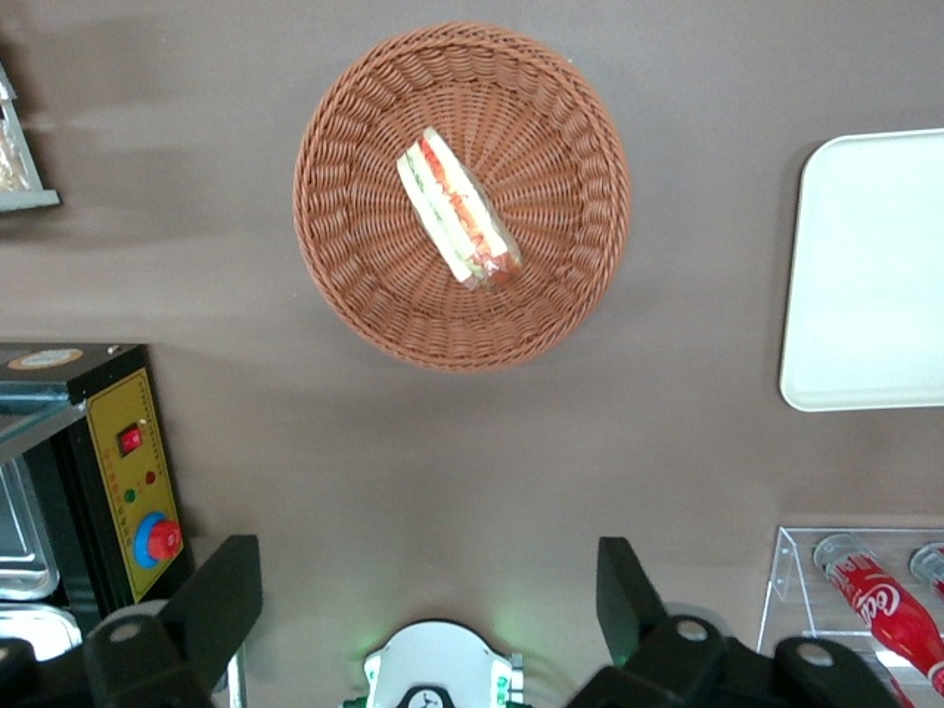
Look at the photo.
[request] Hey, is the hand aimed at the sandwich to within about 50 mm?
[reply] Nope
[request] To point my fingers straight at the round reddish-brown wicker basket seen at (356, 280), up or down in my image?
[reply] up
[request] Which direction, left or right, aligns the end effector with the round reddish-brown wicker basket?
[reply] left
[request] How much farther forward along the gripper's axis is the round reddish-brown wicker basket than the fingertips? (in mm) Number only.
[reply] 404
[request] Distance from the jaw tips to the sandwich along the approach axis? (in mm) Number only.
[reply] 315
